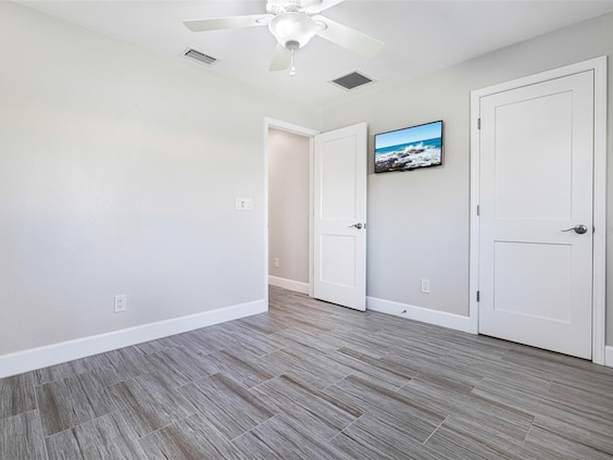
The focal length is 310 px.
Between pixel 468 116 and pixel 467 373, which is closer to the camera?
pixel 467 373

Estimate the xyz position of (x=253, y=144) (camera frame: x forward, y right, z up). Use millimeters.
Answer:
(3394, -580, 939)

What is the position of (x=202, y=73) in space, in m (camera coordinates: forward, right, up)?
(2.98, -1.00, 1.51)

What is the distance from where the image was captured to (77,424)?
61.5 inches

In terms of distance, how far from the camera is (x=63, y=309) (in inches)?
88.1

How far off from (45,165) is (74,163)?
6.8 inches

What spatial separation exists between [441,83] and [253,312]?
302 centimetres

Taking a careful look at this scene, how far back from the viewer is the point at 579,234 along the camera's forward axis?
2.37 meters

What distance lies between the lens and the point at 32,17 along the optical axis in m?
2.10

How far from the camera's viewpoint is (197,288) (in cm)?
297

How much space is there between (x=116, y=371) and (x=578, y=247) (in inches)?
136

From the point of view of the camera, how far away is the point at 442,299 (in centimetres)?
309

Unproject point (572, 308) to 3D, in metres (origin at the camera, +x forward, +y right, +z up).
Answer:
(2.42, 2.01, -0.59)

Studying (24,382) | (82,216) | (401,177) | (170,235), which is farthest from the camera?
(401,177)

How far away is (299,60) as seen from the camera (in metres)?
2.83

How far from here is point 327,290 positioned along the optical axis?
3.94 meters

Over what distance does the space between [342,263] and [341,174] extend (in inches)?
42.2

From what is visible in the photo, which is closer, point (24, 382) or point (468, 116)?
point (24, 382)

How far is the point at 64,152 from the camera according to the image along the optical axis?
2.23 m

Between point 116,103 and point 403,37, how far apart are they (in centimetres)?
235

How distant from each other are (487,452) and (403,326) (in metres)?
1.66

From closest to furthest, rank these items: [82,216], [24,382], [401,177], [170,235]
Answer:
1. [24,382]
2. [82,216]
3. [170,235]
4. [401,177]
